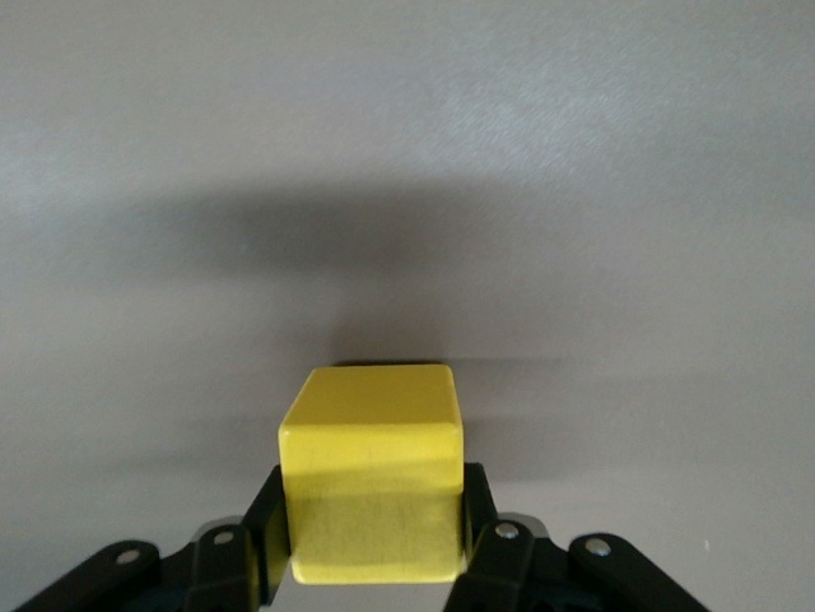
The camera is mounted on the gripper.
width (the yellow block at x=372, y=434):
0.050 metres
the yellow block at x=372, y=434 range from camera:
0.134 metres
